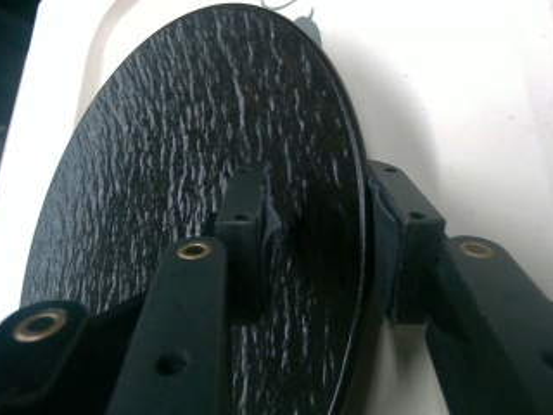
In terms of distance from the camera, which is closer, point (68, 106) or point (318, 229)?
point (318, 229)

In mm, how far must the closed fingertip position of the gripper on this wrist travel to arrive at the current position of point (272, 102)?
42

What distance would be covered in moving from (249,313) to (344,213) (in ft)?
0.104

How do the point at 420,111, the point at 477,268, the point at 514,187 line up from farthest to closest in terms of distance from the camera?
the point at 420,111, the point at 514,187, the point at 477,268

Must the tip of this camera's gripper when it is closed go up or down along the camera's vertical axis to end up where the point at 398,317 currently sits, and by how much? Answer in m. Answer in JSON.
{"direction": "down", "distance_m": 0.021}

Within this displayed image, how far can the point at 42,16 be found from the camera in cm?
45.6

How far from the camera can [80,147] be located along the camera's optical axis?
0.670 ft

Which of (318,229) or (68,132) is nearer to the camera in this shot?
(318,229)

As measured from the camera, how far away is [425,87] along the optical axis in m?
0.110

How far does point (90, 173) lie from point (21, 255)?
0.174m

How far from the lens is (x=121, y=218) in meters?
0.171

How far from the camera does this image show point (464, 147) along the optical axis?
0.323 ft

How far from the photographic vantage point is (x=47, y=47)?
1.341 feet

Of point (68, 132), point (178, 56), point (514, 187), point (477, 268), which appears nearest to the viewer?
point (477, 268)

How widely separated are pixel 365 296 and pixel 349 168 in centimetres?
3.0

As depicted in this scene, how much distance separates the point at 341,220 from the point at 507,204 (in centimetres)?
4.1

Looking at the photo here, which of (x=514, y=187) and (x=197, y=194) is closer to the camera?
(x=514, y=187)

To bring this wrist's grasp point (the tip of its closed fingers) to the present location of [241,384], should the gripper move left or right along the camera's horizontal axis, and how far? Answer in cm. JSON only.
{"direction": "left", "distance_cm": 2.4}

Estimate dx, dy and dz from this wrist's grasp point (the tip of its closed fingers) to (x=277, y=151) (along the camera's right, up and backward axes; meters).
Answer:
(-0.014, 0.019, -0.003)

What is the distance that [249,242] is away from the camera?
3.05 inches

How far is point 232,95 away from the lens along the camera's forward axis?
133mm

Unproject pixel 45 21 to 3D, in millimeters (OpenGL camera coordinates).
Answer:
(-265, 214, -438)

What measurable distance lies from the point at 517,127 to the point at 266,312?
0.265 feet

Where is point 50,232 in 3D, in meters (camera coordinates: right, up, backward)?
(-0.122, -0.014, -0.206)

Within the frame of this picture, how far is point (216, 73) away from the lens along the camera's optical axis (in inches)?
5.59

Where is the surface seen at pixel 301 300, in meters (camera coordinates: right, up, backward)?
(0.007, -0.024, -0.099)

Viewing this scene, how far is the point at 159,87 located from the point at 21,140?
1.006 feet
